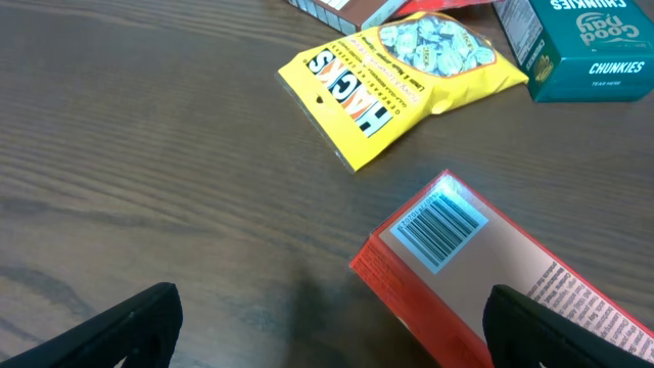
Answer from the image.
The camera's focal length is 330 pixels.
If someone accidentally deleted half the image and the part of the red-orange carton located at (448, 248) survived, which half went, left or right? left
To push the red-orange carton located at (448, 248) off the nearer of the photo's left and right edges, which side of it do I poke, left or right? left
